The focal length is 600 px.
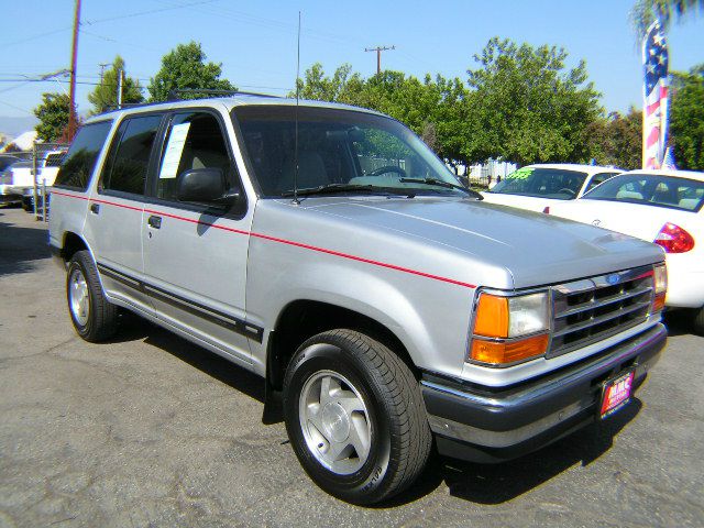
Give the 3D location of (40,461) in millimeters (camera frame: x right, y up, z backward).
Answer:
(-1621, -1026, -3135)

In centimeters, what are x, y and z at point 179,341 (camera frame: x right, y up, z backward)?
(-150, -67, -524)

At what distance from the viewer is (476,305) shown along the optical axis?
2.27 meters

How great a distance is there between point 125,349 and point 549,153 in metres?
32.4

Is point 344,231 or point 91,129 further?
point 91,129

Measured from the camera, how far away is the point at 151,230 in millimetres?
3924

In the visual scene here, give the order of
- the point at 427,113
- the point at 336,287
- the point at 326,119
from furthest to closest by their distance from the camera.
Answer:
the point at 427,113, the point at 326,119, the point at 336,287

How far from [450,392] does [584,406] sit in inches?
27.0

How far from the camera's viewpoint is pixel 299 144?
3535 millimetres

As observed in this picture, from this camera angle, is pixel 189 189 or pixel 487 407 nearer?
pixel 487 407

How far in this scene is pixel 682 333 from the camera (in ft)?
19.7

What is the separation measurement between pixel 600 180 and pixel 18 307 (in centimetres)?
821

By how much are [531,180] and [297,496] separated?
7.45 meters

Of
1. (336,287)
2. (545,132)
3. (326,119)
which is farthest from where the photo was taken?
(545,132)

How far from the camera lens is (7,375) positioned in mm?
4348

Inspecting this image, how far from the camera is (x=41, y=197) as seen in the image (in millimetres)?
15781

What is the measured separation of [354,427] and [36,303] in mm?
5140

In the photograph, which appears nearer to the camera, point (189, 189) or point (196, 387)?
point (189, 189)

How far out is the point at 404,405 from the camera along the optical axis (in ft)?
8.00

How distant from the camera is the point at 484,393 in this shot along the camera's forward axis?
2.29 m

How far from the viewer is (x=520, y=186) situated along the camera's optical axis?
9195 millimetres

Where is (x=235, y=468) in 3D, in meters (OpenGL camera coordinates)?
(-0.60, -1.05, -3.12)

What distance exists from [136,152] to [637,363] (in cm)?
350
